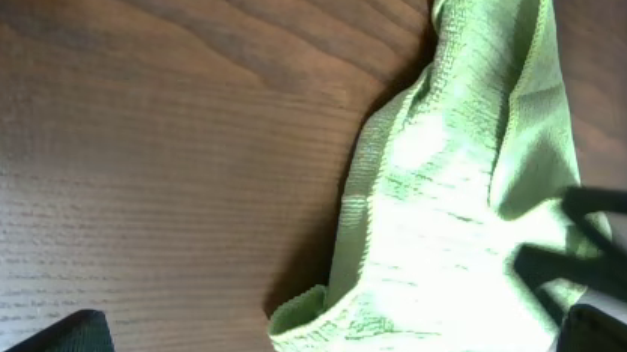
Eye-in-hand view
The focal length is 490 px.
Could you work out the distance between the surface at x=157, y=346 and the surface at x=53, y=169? approx 84 millimeters
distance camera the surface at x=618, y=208 About 194 millimeters.
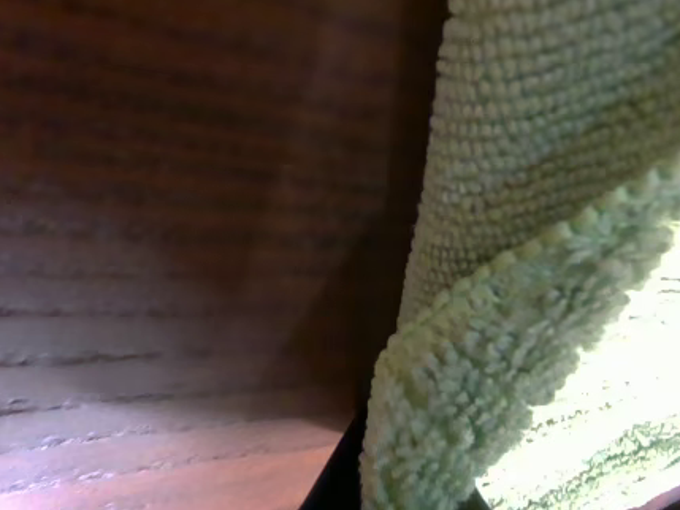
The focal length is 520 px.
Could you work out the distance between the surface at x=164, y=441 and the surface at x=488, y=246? approx 55 millimeters
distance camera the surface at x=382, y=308 About 78 millimeters.
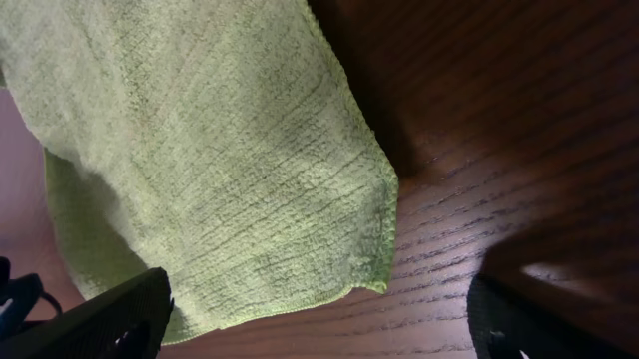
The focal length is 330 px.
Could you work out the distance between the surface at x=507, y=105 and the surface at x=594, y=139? approx 19 millimeters
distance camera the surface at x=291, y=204 About 127 millimeters.
